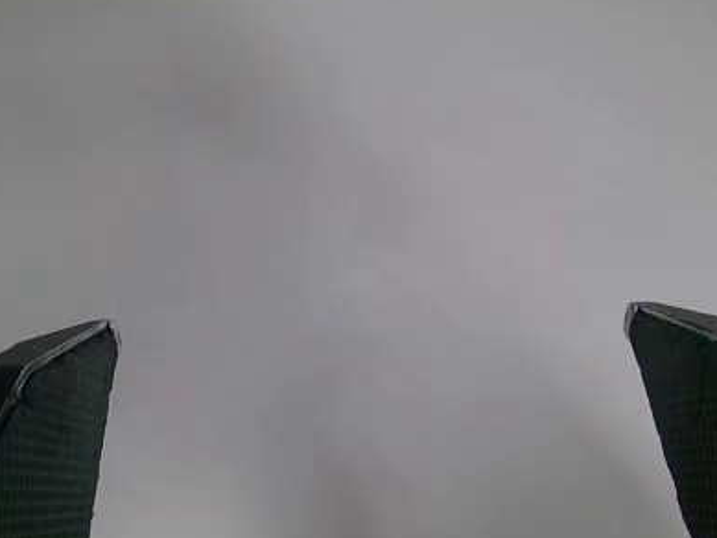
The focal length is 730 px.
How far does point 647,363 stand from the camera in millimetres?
99

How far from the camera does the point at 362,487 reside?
0.186 m

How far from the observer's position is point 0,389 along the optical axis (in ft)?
0.222

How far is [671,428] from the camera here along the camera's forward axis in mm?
91

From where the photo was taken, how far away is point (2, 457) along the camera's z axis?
0.063 meters

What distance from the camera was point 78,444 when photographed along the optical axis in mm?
81

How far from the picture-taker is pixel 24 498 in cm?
6.6

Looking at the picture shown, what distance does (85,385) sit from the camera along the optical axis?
8.5cm

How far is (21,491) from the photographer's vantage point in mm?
65
